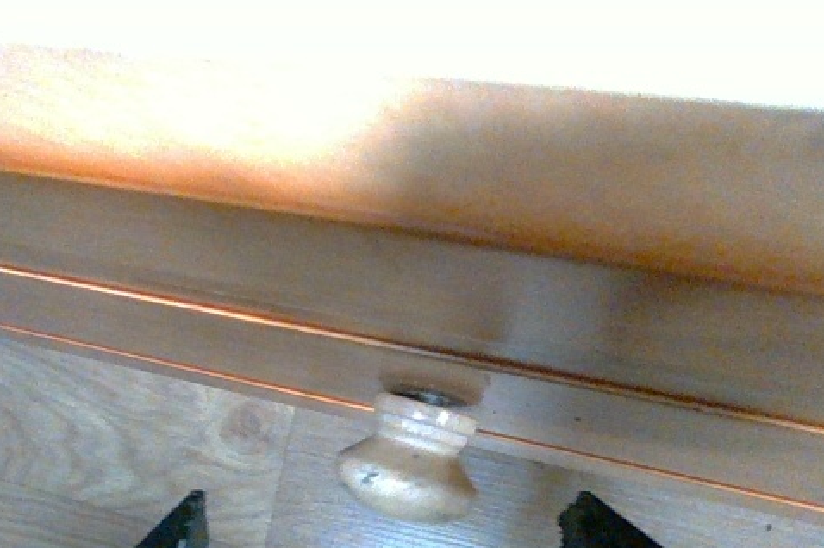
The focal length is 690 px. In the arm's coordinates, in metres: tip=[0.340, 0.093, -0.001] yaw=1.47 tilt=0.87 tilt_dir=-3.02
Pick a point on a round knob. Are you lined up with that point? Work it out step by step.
Round knob: pixel (409, 459)
Where the gripper would land, going straight down: (389, 517)
Gap right in the image ≈ 0.004 m
Gap up in the image ≈ 0.009 m
Image right, in the arm's axes = (cos(yaw), sin(yaw)) = (cos(1.47), sin(1.47)) = (0.101, 0.995)
Image up, in the arm's axes = (-sin(yaw), cos(yaw)) = (-0.995, 0.101)
Move = gap right * image right + gap up * image up = 0.004 * (0.101, 0.995) + 0.009 * (-0.995, 0.101) = (-0.009, 0.005) m
New position = tip + move = (0.340, 0.093) + (-0.009, 0.005) = (0.331, 0.098) m
Distance to move = sqrt((-0.009)^2 + 0.005^2) = 0.010 m
Lined up (within 0.02 m)? 0.010 < 0.02, so yes
